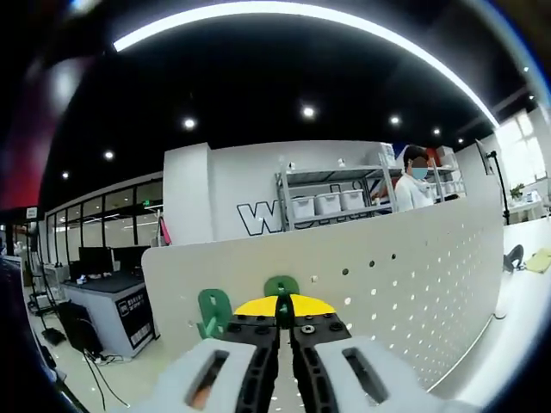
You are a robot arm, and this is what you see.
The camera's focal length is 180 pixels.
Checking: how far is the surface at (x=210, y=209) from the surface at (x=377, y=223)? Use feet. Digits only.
8
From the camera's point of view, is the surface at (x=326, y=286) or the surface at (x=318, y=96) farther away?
surface at (x=318, y=96)
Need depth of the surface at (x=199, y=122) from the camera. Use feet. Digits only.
8
